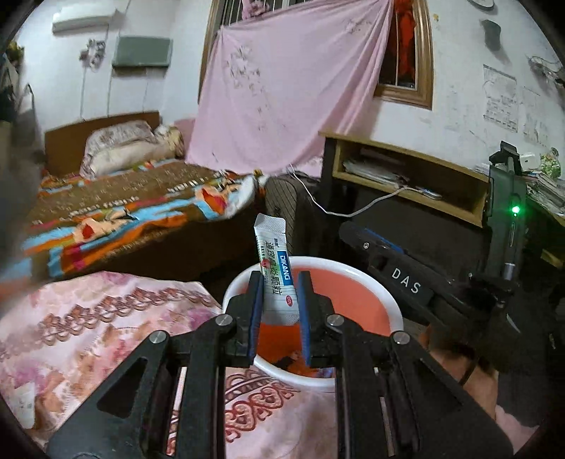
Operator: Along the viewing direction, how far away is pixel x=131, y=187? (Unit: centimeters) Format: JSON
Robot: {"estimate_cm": 105.6}
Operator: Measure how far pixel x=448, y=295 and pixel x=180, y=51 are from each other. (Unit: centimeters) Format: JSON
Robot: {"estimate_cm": 277.8}
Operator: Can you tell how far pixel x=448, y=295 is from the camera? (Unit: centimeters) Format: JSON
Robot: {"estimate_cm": 7.7}
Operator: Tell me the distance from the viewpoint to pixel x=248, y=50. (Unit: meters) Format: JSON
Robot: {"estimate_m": 1.164}
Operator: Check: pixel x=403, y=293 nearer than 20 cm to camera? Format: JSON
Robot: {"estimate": true}
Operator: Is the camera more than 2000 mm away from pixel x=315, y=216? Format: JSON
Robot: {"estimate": false}
